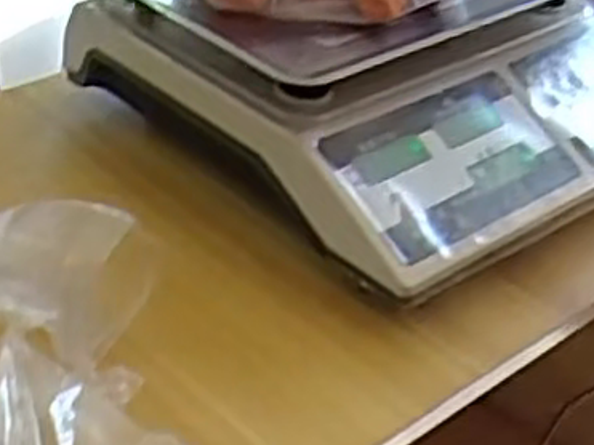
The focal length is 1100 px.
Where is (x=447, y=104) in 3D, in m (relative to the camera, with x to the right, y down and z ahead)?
(0.091, -0.072, 0.684)

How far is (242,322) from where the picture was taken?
599 millimetres

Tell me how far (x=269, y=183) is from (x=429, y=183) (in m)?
0.091

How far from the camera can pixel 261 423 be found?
0.545 meters

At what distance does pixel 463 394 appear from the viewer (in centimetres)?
59.2

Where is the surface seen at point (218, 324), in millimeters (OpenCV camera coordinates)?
(-43, 55, 601)

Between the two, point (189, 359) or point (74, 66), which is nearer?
point (189, 359)

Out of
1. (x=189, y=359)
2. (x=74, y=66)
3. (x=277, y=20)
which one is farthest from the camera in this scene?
(x=74, y=66)

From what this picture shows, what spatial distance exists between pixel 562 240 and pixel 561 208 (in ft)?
0.078

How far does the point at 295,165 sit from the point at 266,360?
11.4 cm

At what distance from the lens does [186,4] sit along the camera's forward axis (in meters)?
0.681

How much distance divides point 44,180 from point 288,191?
15.9cm

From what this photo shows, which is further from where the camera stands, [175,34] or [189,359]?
[175,34]

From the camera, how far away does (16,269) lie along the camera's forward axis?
59.4 centimetres

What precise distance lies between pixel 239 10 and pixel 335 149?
0.115m

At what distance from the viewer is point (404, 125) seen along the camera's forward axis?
25.92 inches

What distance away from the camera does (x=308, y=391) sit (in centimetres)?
56.8

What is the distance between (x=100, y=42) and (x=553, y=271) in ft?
1.049

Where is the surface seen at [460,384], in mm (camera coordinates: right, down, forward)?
(84, 85, 593)

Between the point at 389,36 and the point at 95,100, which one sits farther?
the point at 95,100

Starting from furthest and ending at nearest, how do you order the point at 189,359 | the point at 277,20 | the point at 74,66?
the point at 74,66 → the point at 277,20 → the point at 189,359

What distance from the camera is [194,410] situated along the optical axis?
21.33 inches

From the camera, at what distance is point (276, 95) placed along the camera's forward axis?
62.6 centimetres
